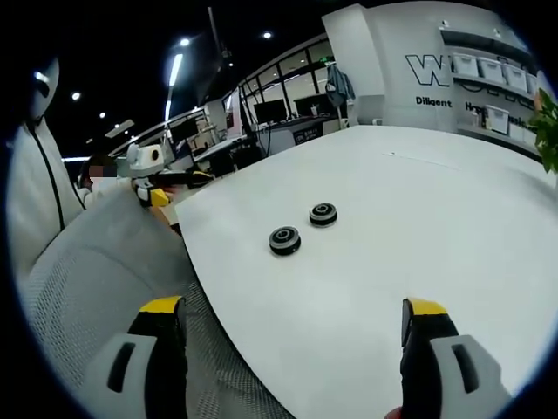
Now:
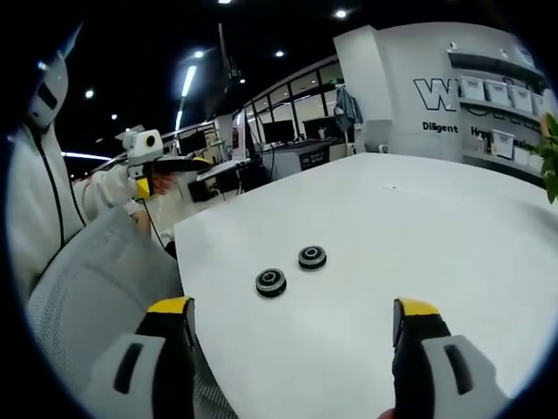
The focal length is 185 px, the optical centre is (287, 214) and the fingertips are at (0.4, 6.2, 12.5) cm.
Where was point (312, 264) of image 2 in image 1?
[323, 219]
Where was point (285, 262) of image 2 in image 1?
[297, 220]
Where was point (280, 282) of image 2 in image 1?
[294, 239]
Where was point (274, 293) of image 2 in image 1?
[288, 251]
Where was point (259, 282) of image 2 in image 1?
[272, 239]
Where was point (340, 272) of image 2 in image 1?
[350, 230]
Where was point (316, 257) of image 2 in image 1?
[326, 213]
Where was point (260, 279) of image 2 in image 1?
[273, 237]
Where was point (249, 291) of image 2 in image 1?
[262, 252]
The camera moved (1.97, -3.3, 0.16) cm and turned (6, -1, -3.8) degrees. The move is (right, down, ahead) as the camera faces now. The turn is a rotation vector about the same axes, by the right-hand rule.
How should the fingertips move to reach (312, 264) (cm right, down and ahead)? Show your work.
Same point in image 1: (323, 219)
Lens distortion: small
Corrected for the turn = (323, 219) rotated by (-6, 1, 3.8) degrees = (326, 241)
Disparity in y = 241 - 264 = -23 px
Pixels from centre = 241 - 214 = 27 px
Depth = (focal length * move down - pixels from centre * move ahead) / disparity = (185 * (-3.3) - 27 * 0.16) / (-23) = (-610.5 - 4.32) / (-23) = -614.82 / (-23) = 26.7 cm
Right of the camera ~ 3.7 cm
Down from the camera ~ 7.4 cm
From the fingertips = (right, down, depth) - fingertips = (3.7, 7.4, 26.7) - (0.4, 6.2, 12.5) = (3.3, 1.2, 14.2) cm
Between the fingers? no
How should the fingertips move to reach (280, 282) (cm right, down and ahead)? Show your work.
Same point in image 1: (294, 239)
Lens distortion: too large to triangulate
Estimated depth ~ 23.6 cm
Right of the camera ~ -1.0 cm
Down from the camera ~ 9.1 cm
From the fingertips = (right, down, depth) - fingertips = (-1.0, 9.1, 23.6) - (0.4, 6.2, 12.5) = (-1.4, 2.9, 11.1) cm
Between the fingers? no
